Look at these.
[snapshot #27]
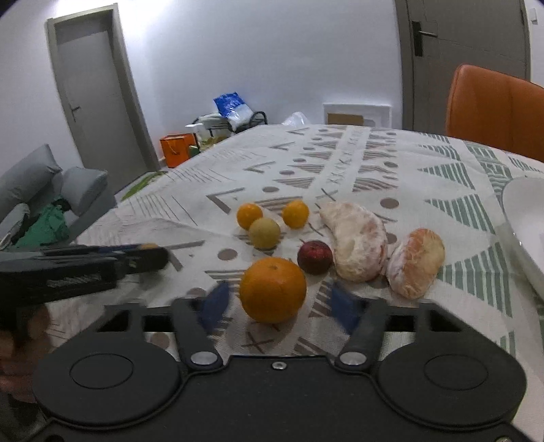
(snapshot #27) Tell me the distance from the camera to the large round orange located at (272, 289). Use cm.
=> 13.7 centimetres
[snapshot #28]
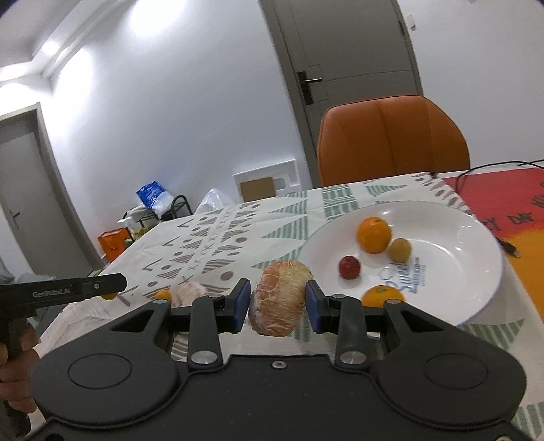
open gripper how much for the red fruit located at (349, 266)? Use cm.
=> 2.4 centimetres
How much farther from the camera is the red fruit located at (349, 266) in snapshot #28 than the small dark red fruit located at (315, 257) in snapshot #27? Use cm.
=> 6.9 centimetres
